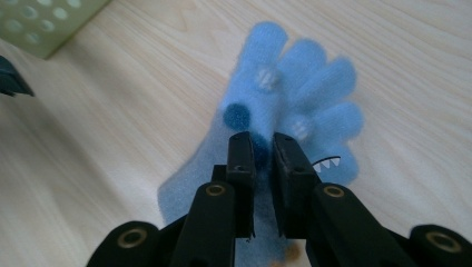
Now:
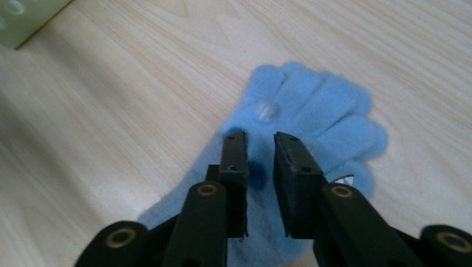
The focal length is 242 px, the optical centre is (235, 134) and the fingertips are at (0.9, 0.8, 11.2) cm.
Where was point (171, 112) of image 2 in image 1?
[173, 111]
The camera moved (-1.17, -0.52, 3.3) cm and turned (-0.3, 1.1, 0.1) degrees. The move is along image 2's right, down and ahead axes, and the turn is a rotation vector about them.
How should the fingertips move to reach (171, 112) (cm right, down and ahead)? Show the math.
In image 1: (173, 111)
Lens distortion: small
Corrected for the turn = (173, 111) rotated by (0.3, -1.1, -0.1) degrees = (168, 110)
Parallax in x = 168 - 171 = -3 px, too small to triangulate
Depth ≈ 15.7 cm
Right of the camera = (x - centre x) · depth / focal length = (171 - 235) · 15.7 / 242 = -4.2 cm
Down from the camera = (y - centre y) · depth / focal length = (112 - 134) · 15.7 / 242 = -1.4 cm
Offset = (right, down, depth) - fingertips = (-4.2, -1.4, 15.7) - (0.9, 0.8, 11.2) = (-5.1, -2.2, 4.5) cm
Would closing now pinch that exact spot? no
